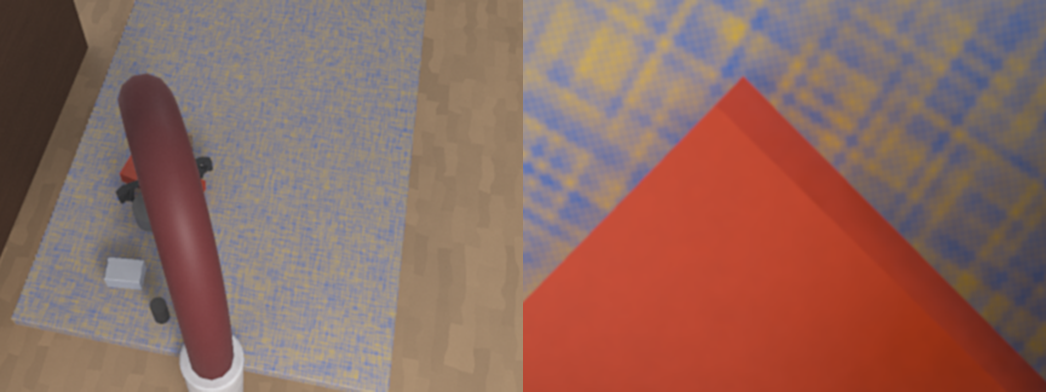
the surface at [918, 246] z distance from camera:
9.7 cm
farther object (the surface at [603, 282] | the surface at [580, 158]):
The surface at [580, 158]
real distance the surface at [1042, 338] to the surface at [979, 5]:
4.3 cm
